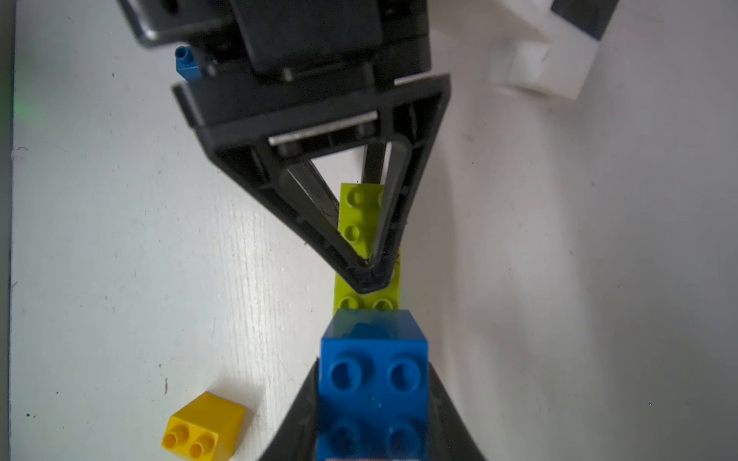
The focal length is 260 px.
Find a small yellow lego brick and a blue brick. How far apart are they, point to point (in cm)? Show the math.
Small yellow lego brick: pixel (203, 428), depth ≈ 15.2 cm
Blue brick: pixel (373, 377), depth ≈ 7.2 cm
Gap across the image ≈ 12.1 cm
Depth gap = 15.2 - 7.2 = 8.0 cm
Distance = √(gap across the image² + depth gap²) = √(12.1² + 8.0²) = 14.5 cm
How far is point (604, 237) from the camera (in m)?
0.178
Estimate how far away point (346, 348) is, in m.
0.074
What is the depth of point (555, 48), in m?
0.091
